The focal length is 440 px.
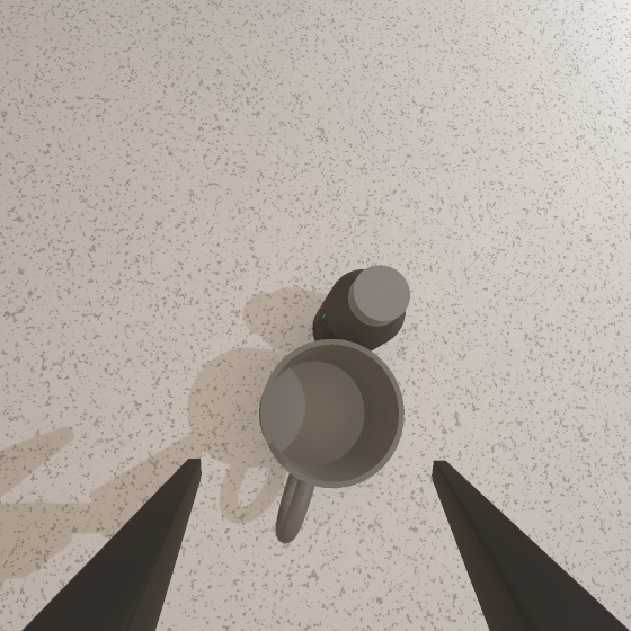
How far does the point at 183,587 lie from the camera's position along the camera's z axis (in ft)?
0.90

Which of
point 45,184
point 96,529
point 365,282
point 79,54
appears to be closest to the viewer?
point 365,282

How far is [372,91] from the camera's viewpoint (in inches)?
14.68

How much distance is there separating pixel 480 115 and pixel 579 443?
0.917 feet

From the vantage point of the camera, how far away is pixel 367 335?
24.3 cm

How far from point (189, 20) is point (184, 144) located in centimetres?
11.5

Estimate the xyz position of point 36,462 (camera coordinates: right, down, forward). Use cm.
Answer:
(-17.6, 9.3, 27.8)

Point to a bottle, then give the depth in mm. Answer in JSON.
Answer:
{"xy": [364, 308], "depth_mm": 223}

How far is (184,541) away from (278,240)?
214mm

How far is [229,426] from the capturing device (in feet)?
0.98

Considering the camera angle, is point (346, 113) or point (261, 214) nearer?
point (261, 214)

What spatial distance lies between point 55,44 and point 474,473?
1.486ft

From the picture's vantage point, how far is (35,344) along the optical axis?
293 millimetres

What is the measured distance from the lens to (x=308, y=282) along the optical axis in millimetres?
328

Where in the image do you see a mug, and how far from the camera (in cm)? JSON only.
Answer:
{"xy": [328, 421], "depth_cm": 30.4}

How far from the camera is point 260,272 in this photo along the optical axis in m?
0.33

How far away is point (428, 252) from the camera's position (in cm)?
34.7

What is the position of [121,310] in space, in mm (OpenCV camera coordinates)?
(-135, -4, 305)

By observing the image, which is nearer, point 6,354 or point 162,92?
point 6,354
